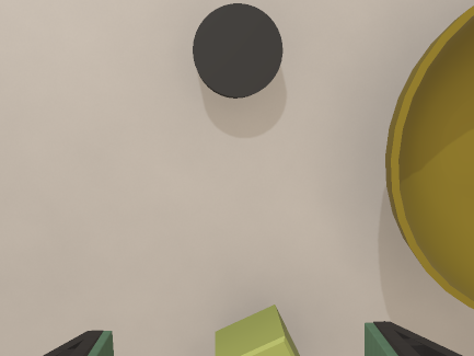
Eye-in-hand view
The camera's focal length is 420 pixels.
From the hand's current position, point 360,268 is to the right.
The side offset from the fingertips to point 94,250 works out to 7.1 centimeters to the left.
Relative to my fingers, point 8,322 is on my left.
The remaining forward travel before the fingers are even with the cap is 8.7 centimeters.
